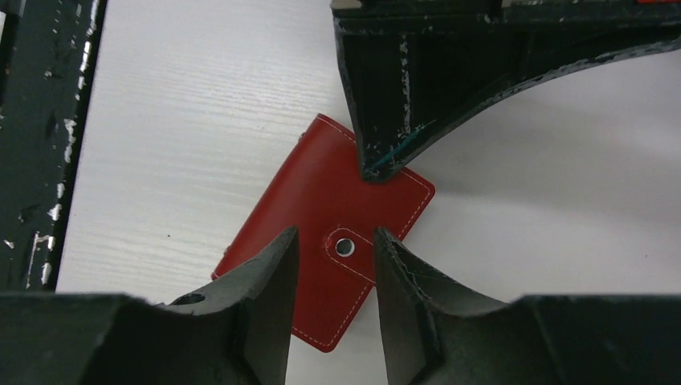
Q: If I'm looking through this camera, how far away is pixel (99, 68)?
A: 7.8 in
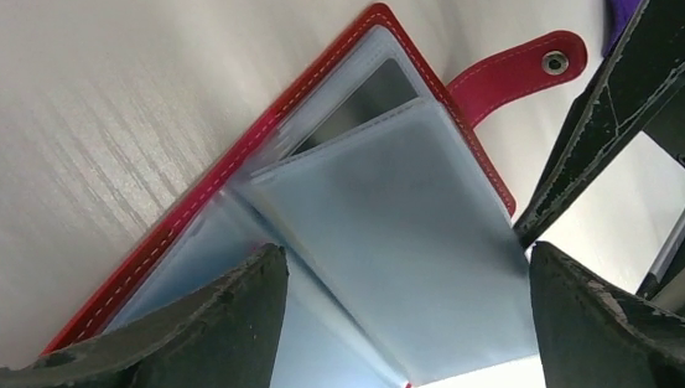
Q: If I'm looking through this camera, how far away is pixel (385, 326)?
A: 6.4 in
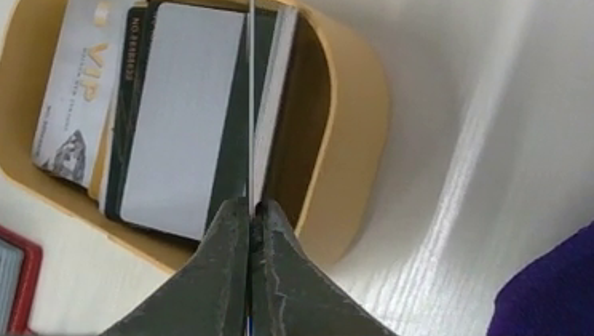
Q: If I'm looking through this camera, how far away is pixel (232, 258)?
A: 4.2 in
